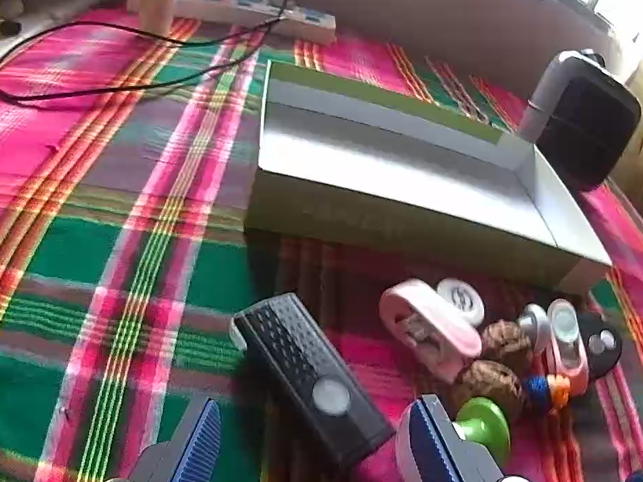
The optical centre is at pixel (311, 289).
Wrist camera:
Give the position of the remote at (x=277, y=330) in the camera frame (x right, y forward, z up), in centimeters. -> (-1.2, 14.7, -1.2)
